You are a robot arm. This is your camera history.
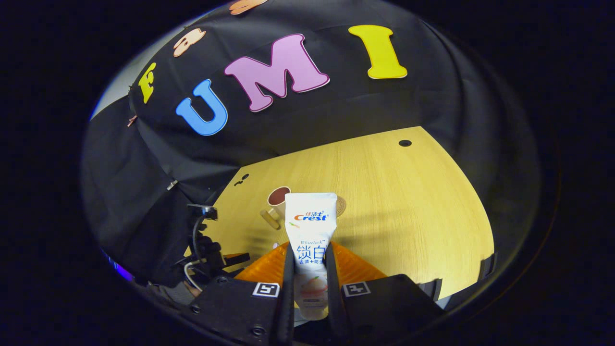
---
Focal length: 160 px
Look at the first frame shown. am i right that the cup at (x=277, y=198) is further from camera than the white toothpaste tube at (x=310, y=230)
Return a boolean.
true

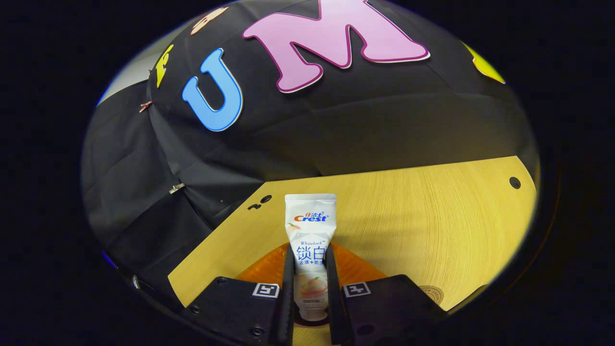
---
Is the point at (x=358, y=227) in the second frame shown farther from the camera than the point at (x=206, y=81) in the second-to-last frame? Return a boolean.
false

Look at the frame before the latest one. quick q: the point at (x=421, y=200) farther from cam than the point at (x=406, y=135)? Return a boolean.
false

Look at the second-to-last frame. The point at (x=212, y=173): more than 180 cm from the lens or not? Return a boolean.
false

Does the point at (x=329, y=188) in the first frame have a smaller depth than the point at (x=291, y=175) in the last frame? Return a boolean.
true

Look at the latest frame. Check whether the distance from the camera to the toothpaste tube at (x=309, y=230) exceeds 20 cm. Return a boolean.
false

